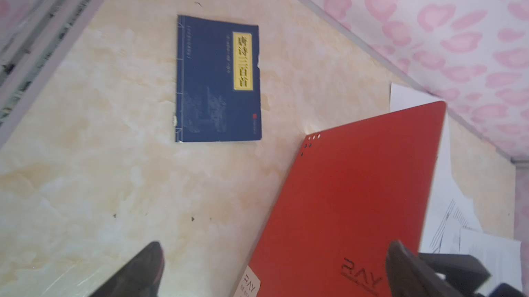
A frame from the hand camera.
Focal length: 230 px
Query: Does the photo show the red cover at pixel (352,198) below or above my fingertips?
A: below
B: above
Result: B
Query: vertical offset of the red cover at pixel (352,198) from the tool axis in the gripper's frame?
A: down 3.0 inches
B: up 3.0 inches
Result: A
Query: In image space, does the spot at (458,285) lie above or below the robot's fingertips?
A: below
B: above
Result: A
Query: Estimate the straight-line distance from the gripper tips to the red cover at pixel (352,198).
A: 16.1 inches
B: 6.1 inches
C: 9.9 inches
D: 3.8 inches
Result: B
